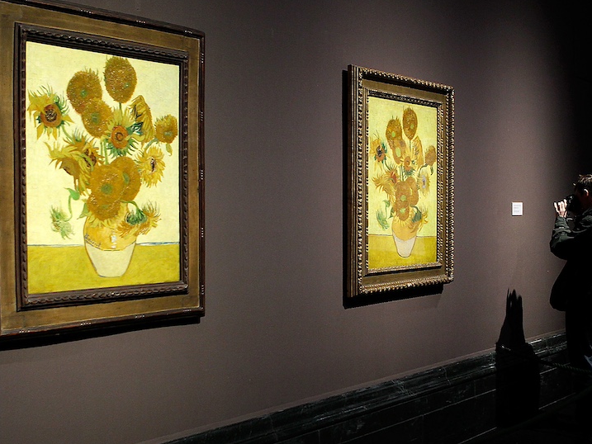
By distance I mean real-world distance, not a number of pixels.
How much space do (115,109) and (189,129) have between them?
1.41 ft

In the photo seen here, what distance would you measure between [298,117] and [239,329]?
4.39ft

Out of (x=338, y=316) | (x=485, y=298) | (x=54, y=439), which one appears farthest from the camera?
(x=485, y=298)

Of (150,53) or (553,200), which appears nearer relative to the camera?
(150,53)

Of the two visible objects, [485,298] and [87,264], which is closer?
[87,264]

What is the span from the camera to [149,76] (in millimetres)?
3754

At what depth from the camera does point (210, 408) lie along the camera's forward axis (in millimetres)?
4080

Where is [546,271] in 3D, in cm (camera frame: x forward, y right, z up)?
(716, 245, -48)

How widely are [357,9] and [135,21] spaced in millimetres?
1819

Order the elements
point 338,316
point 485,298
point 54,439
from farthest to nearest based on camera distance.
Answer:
1. point 485,298
2. point 338,316
3. point 54,439

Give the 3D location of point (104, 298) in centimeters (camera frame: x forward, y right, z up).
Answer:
(356, -91, -36)

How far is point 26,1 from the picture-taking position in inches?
129

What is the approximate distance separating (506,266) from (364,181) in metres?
2.25

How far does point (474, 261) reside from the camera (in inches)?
240

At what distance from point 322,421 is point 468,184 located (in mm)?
2407

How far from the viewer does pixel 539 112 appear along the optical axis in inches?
274

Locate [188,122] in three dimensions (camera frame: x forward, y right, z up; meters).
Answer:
(3.89, -0.56, 0.52)

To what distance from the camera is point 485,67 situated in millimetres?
6186

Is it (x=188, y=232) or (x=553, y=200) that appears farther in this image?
(x=553, y=200)

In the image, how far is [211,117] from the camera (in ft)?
13.3

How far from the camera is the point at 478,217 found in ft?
20.0

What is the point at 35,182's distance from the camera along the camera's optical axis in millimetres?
3339

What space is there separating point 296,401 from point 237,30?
2.24m
